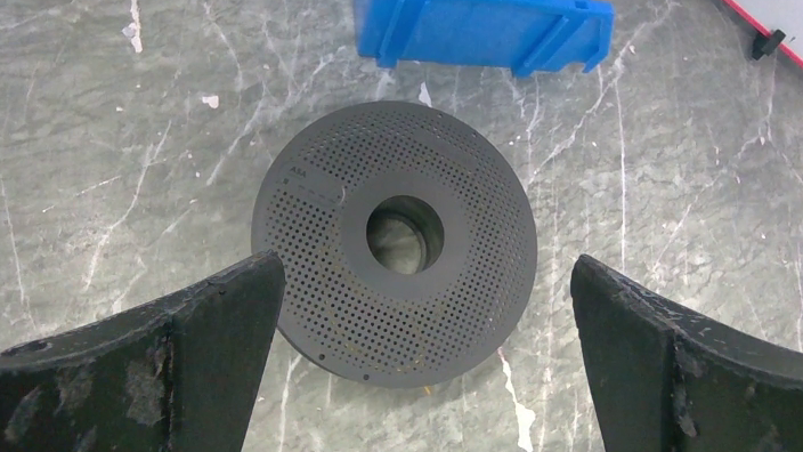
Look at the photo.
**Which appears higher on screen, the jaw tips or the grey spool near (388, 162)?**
the grey spool near (388, 162)

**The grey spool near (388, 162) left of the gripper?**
yes

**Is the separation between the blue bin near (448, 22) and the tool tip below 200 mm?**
no

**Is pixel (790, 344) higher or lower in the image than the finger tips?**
lower

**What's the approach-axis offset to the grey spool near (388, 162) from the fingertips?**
approximately 0.160 m

